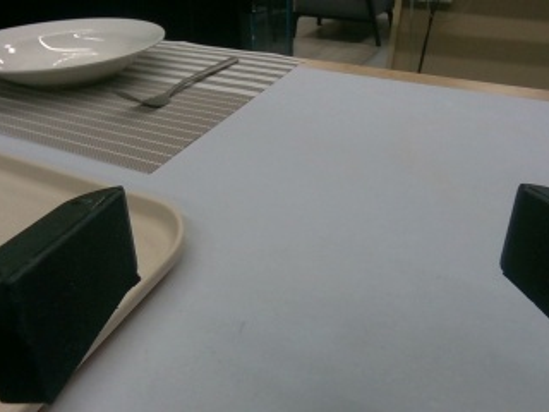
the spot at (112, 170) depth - 26 cm.
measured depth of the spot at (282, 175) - 25 cm.
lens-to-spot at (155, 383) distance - 14 cm.
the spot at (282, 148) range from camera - 28 cm.
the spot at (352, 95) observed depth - 36 cm.
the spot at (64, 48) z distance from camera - 47 cm.
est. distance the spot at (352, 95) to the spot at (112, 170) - 23 cm.
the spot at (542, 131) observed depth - 29 cm.
